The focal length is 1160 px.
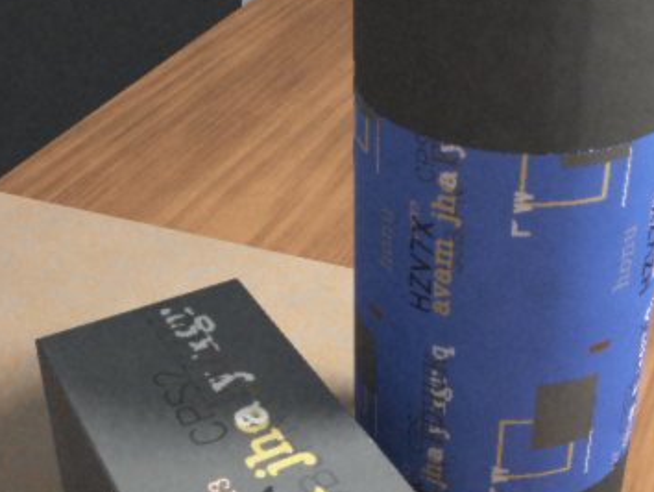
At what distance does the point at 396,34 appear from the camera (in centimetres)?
27.2

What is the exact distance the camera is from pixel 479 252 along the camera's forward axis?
28.8cm

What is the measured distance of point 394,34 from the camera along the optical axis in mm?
272

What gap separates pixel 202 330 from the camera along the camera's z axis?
345mm

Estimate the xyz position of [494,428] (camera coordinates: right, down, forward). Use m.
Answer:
(0.046, 0.050, 0.317)

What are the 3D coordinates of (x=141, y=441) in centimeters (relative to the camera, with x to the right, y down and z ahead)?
(-4.8, 5.1, 30.5)

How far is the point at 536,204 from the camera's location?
27.8cm

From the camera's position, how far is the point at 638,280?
1.002 ft

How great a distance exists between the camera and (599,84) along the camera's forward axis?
0.26 m

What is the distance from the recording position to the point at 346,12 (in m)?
0.76

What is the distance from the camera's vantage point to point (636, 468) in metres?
0.40
